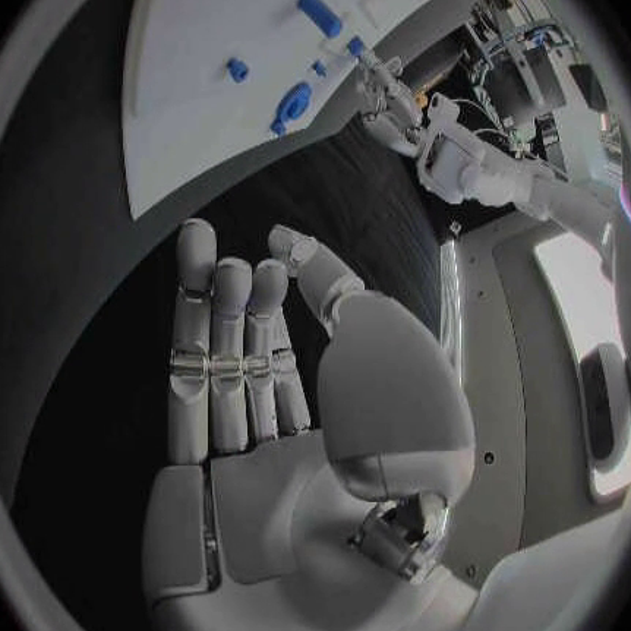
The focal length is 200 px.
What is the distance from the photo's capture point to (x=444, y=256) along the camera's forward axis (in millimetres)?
2522

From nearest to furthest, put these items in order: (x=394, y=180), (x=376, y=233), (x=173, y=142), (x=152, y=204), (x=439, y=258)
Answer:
1. (x=173, y=142)
2. (x=152, y=204)
3. (x=376, y=233)
4. (x=394, y=180)
5. (x=439, y=258)

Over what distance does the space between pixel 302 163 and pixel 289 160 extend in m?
0.10

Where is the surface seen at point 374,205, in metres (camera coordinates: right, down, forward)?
(0.454, -0.680, 1.387)

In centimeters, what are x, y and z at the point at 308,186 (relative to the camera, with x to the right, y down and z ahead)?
(-3.6, -55.0, 95.7)

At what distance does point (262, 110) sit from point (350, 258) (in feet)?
2.94

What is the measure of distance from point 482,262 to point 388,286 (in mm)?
1754

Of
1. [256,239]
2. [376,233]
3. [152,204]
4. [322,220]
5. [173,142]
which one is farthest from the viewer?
[376,233]

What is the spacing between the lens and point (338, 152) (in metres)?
1.25

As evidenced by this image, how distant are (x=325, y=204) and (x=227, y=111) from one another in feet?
3.06

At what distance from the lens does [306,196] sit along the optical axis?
933 millimetres

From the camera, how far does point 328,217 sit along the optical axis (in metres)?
1.01

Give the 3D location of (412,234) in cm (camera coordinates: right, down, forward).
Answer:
(100.3, -67.0, 182.7)

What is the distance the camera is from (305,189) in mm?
936

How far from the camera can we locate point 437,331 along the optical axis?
5.730ft

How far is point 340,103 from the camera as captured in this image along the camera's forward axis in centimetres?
39.4

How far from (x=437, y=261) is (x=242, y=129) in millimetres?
2778

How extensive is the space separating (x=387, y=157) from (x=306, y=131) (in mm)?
2075

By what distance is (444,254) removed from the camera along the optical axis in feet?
8.37

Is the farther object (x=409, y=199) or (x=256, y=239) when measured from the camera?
(x=409, y=199)

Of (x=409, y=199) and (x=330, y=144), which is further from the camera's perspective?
(x=409, y=199)

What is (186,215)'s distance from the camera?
0.816 feet
